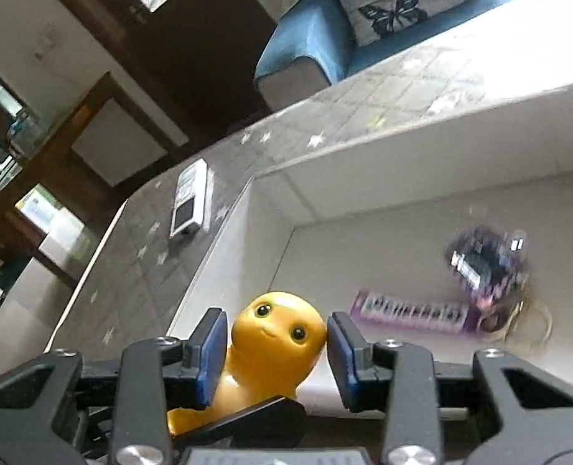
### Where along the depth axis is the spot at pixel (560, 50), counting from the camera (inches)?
Around 14.0 in.

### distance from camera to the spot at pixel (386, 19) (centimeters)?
About 139.2 cm.

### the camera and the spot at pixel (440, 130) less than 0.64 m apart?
yes

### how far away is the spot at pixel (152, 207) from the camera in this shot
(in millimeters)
Looks like 716 mm.

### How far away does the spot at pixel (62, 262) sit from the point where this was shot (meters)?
I'd say 3.454 m.

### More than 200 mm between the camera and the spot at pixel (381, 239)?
yes

